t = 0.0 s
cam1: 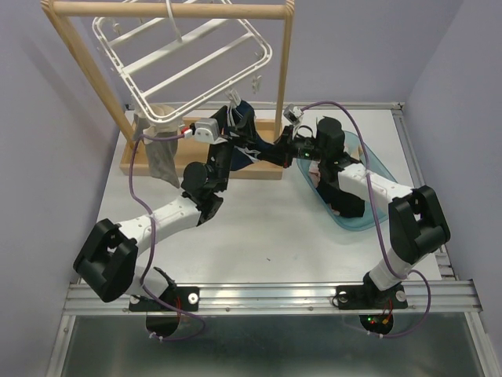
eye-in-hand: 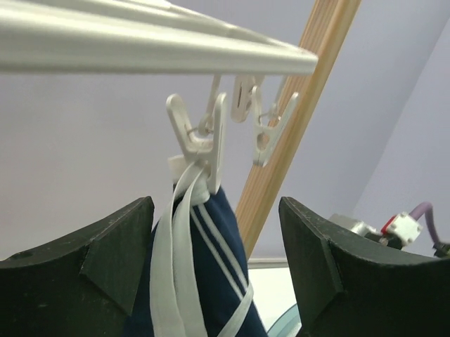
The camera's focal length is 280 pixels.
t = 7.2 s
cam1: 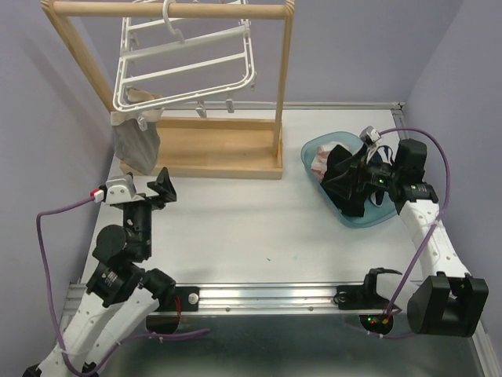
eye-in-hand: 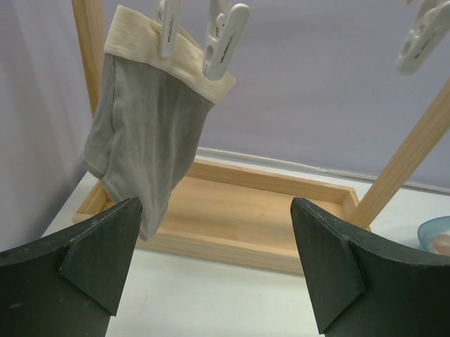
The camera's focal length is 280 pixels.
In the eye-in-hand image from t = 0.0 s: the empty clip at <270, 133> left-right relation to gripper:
Right
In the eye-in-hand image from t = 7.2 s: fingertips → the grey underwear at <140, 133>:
13.3 cm
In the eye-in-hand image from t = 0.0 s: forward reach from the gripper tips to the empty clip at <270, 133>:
6.5 cm
